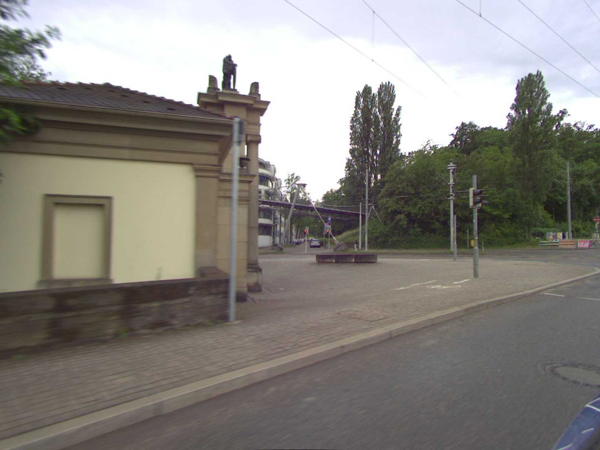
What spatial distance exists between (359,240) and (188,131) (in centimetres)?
4894

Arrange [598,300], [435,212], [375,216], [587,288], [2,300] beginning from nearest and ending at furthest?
[2,300], [598,300], [587,288], [435,212], [375,216]

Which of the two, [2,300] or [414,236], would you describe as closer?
[2,300]

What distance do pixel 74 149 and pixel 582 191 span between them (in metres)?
72.1

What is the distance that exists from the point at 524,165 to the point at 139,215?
4990 cm

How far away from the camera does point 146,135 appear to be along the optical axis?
7653 mm

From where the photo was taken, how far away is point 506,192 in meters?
48.3

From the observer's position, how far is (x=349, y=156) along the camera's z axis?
250ft

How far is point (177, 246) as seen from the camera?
25.8ft

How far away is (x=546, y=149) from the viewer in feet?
145

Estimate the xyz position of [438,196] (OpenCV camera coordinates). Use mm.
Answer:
(19128, -3781, 51586)

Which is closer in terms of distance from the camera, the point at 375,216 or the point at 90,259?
the point at 90,259

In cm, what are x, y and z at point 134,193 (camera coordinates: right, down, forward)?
(-340, -63, 762)

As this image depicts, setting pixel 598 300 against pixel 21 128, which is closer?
pixel 21 128

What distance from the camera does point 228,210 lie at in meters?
13.7

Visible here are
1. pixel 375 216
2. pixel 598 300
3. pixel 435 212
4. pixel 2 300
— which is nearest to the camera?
pixel 2 300

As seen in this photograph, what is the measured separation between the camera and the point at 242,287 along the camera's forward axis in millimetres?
13597

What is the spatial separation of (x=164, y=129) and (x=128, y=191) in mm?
1440

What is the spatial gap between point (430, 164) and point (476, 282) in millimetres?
44386

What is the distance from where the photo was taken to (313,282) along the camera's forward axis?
1792 centimetres

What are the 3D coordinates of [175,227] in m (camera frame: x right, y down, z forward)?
(-2.63, 0.05, 7.85)

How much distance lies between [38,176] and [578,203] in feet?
243

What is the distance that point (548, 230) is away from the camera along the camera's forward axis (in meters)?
52.1
